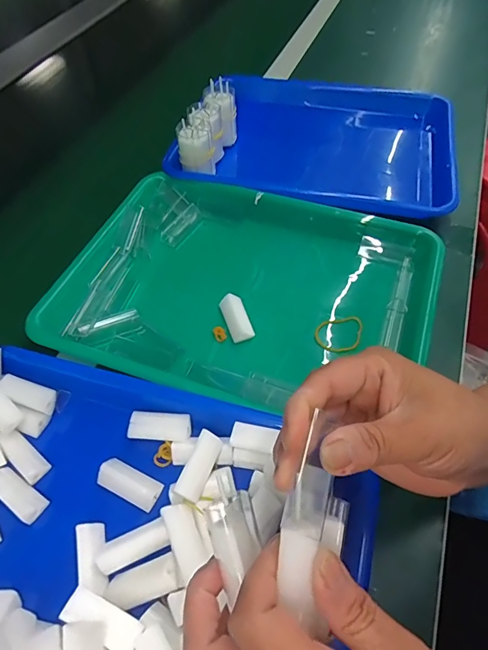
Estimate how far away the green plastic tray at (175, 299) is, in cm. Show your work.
Endpoints: (63, 272), (429, 349)
Actual size ≈ 36.4 cm
Apparent size = √((429 − 63)² + (349 − 272)²) = 374 px
Focal length ≈ 420 px
Distance = focal length × actual size / apparent size = 420 × 36.4 / 374 = 40.9 cm
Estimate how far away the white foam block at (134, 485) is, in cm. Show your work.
Endpoints: (99, 466), (157, 499)
Actual size ≈ 4.8 cm
Apparent size = √((157 − 99)² + (499 − 466)²) = 67 px
Distance = focal length × actual size / apparent size = 420 × 4.8 / 67 = 30.1 cm
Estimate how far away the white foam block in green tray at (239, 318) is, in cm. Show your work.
Endpoints: (226, 294), (245, 341)
Actual size ≈ 4.6 cm
Apparent size = √((245 − 226)² + (341 − 294)²) = 51 px
Distance = focal length × actual size / apparent size = 420 × 4.6 / 51 = 37.9 cm
